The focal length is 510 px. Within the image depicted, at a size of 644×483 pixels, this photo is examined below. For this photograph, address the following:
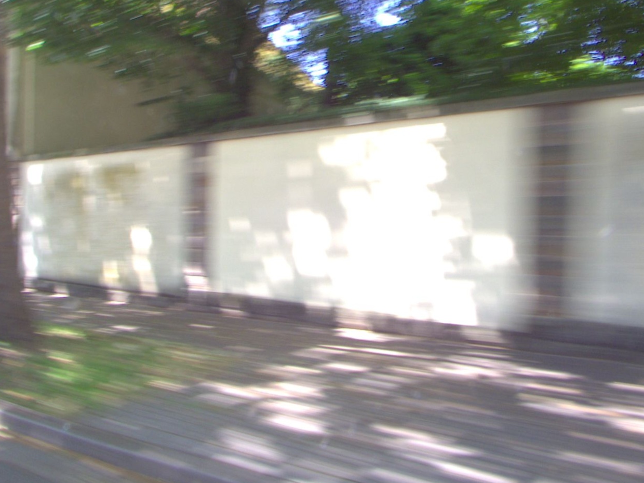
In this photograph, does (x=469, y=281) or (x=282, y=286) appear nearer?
(x=469, y=281)

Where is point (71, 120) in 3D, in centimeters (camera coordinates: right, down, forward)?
(-640, -298, 1303)

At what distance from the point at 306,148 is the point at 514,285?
3.34 metres

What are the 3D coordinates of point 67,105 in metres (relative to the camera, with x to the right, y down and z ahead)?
(-6.45, -3.32, 12.93)

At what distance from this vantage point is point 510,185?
5739 mm

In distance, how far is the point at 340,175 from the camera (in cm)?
700

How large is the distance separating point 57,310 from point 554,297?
7715 millimetres

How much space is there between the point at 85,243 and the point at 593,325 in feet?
29.9

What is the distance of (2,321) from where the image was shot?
573cm

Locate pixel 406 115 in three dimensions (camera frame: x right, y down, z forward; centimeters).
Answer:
(106, -152, 632)

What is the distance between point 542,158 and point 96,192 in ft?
27.0

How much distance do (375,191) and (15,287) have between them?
14.4ft

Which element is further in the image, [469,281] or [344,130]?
[344,130]

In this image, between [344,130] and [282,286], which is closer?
[344,130]

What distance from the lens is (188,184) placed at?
28.3 ft

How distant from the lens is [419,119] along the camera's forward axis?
6292 mm

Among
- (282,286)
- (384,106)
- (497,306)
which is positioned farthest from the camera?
(282,286)

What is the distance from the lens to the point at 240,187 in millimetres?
7996

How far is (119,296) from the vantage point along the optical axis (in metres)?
9.68

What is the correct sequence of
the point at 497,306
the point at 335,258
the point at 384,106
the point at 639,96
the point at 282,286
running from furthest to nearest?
the point at 282,286 → the point at 335,258 → the point at 384,106 → the point at 497,306 → the point at 639,96

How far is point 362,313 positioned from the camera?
6.76 m

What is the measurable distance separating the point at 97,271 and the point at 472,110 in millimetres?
7759

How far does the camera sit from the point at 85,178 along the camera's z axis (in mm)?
10247
